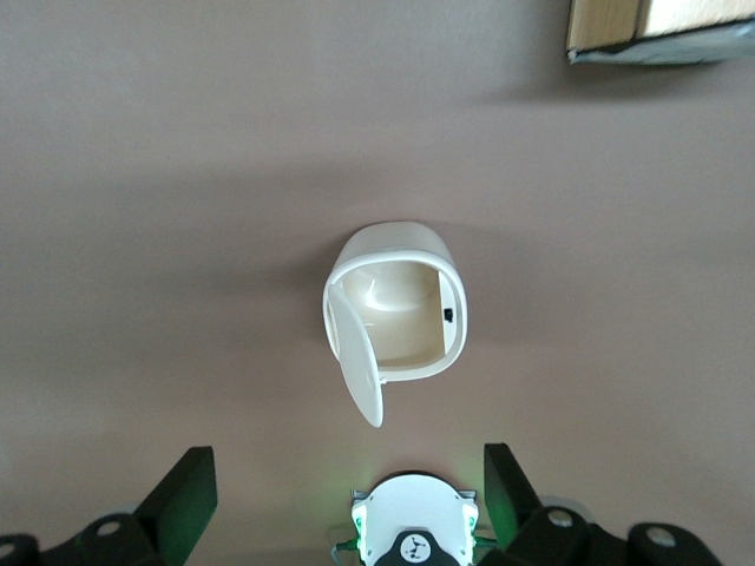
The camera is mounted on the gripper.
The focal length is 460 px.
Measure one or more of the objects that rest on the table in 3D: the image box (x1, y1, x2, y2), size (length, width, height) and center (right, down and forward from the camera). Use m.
white plastic container: [323, 222, 467, 427], [0.131, 0.130, 0.199], [0.018, 0.024, 0.453] m

